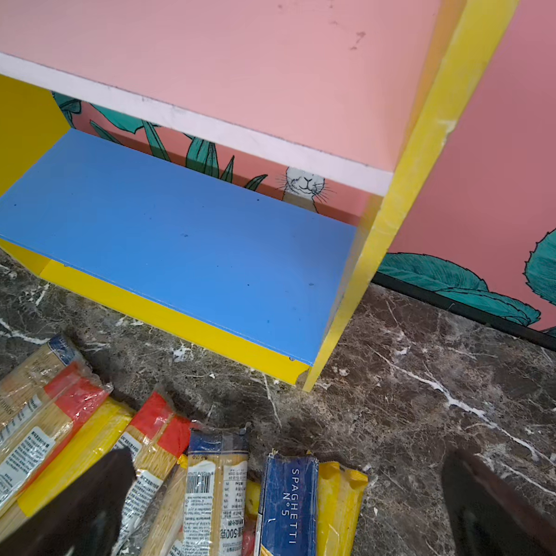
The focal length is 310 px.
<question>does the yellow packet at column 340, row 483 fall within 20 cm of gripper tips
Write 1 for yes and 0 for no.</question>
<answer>0</answer>
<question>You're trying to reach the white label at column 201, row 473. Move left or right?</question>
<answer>left</answer>
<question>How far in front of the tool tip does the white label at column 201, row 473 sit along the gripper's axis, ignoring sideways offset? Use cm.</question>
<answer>17.4</answer>
